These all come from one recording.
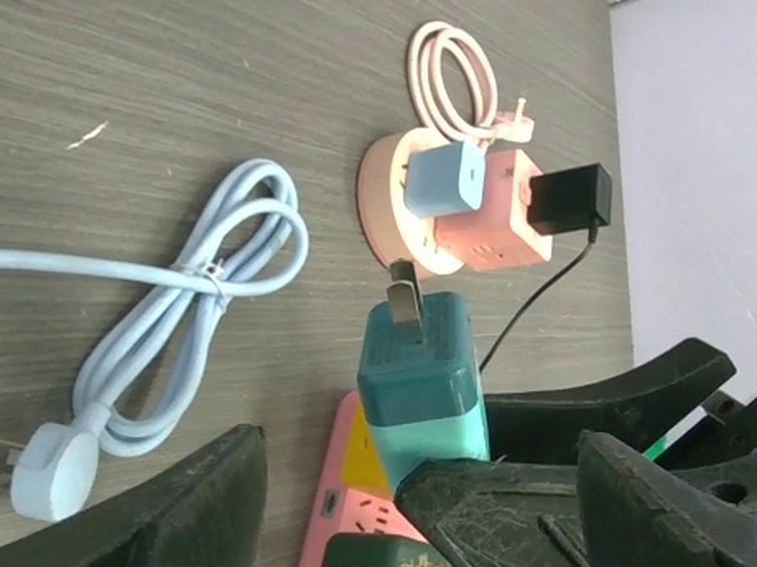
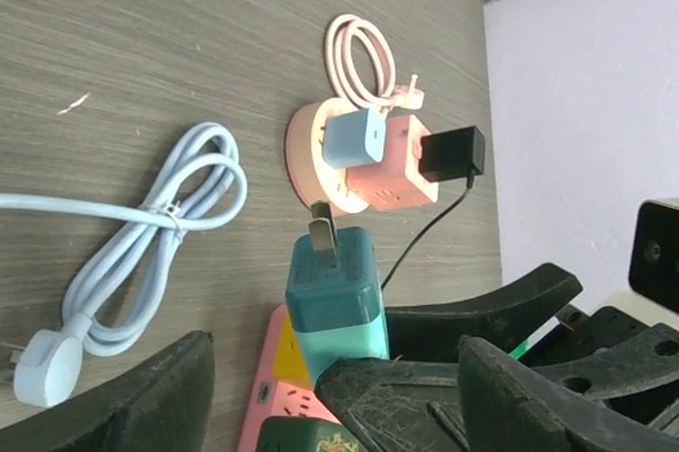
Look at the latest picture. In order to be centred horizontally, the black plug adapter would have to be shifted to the left.
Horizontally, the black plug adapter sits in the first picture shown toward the right.
